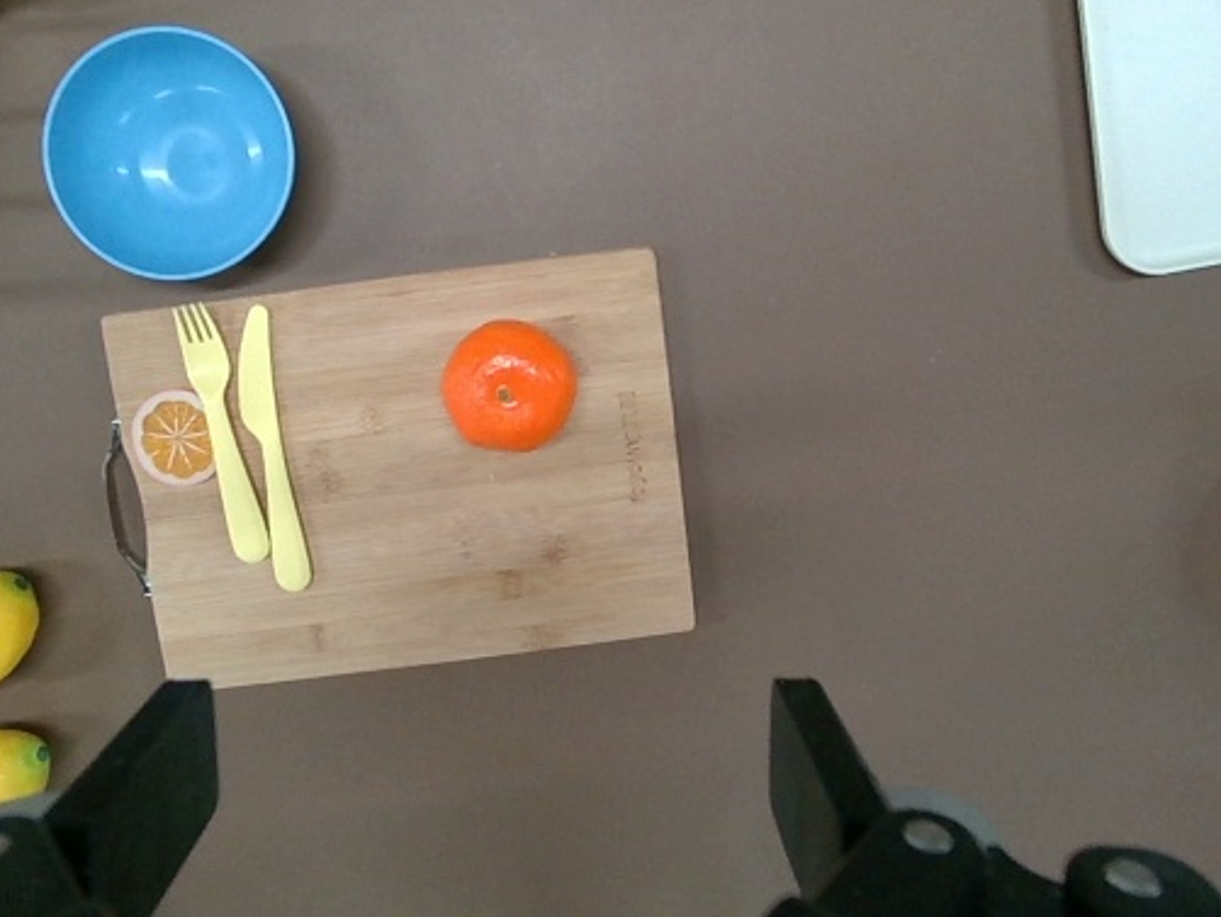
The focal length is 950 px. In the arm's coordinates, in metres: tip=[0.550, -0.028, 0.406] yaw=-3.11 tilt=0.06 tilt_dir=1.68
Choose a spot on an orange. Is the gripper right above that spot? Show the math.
Orange: at (511, 383)
Going straight down, the gripper lands at: (533, 367)
Error right in the picture ≈ -0.011 m
Error up in the picture ≈ -0.009 m
Picture right, in the arm's axes = (cos(yaw), sin(yaw)) = (cos(-3.11), sin(-3.11)) = (-1.000, -0.032)
Picture up, in the arm's axes = (-sin(yaw), cos(yaw)) = (0.032, -1.000)
Move = error right × picture right + error up × picture up = -0.011 × (-1.000, -0.032) + (-0.009) × (0.032, -1.000) = (0.011, 0.009) m
New position = tip + move = (0.550, -0.028) + (0.011, 0.009) = (0.561, -0.019) m
Distance to move = √(0.011² + 0.009²) = 0.014 m
Lined up (within 0.02 m)? 0.014 < 0.02, so yes
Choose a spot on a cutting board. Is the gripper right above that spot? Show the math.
Cutting board: at (453, 550)
Going straight down, the gripper lands at: (533, 367)
Error right in the picture ≈ -0.052 m
Error up in the picture ≈ -0.121 m
Picture right, in the arm's axes = (cos(yaw), sin(yaw)) = (cos(-3.11), sin(-3.11)) = (-1.000, -0.032)
Picture up, in the arm's axes = (-sin(yaw), cos(yaw)) = (0.032, -1.000)
Move = error right × picture right + error up × picture up = -0.052 × (-1.000, -0.032) + (-0.121) × (0.032, -1.000) = (0.048, 0.123) m
New position = tip + move = (0.550, -0.028) + (0.048, 0.123) = (0.598, 0.095) m
Distance to move = √(0.048² + 0.123²) = 0.132 m
Lined up (within 0.02 m)? 0.132 ≥ 0.02, so no
